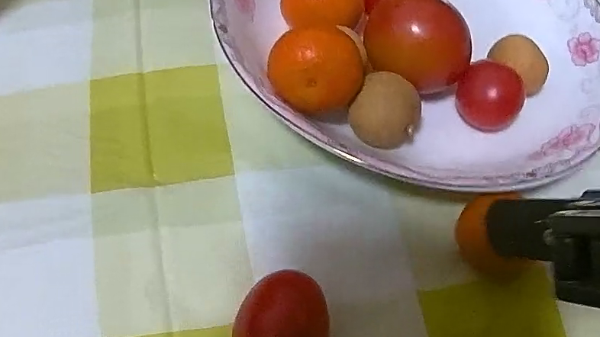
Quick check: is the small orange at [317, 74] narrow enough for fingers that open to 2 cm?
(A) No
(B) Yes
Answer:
(A) No
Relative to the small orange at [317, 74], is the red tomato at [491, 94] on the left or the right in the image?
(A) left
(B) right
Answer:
(B) right
